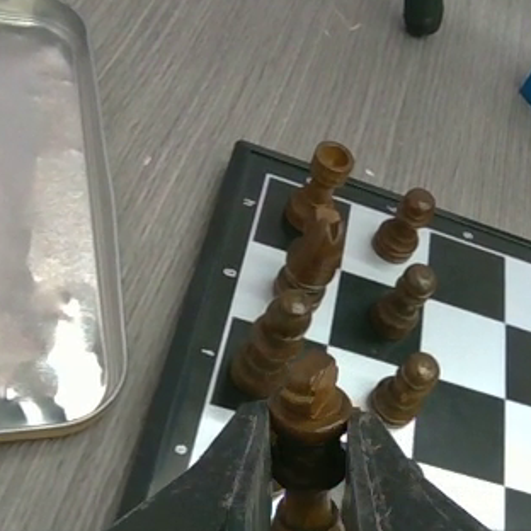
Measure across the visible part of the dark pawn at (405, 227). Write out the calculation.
Actual size ≈ 2.8 cm
Endpoints: (382, 258), (431, 195)
Apparent size = √((431 - 382)² + (258 - 195)²) = 80 px
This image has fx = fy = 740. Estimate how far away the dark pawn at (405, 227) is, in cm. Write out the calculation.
Depth = focal length · actual size / apparent size = 740 · 2.8 / 80 = 25.9 cm
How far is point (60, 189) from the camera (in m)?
0.252
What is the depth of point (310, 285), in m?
0.227
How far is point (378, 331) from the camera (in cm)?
24.3
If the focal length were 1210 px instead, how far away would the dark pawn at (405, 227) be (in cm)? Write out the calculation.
Depth = focal length · actual size / apparent size = 1210 · 2.8 / 80 = 42.4 cm
